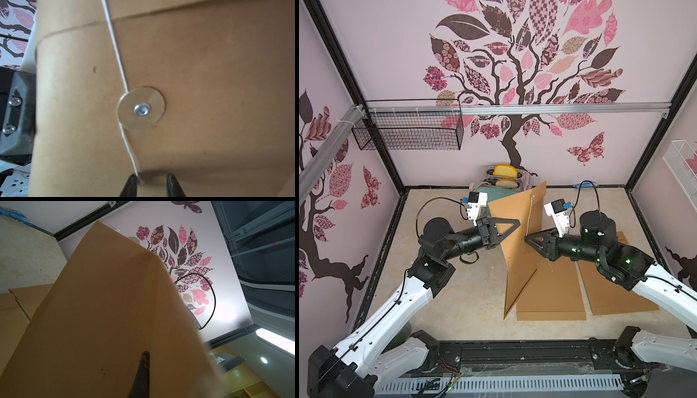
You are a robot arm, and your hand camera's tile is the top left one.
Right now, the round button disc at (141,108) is 2.2 in from the gripper tips.
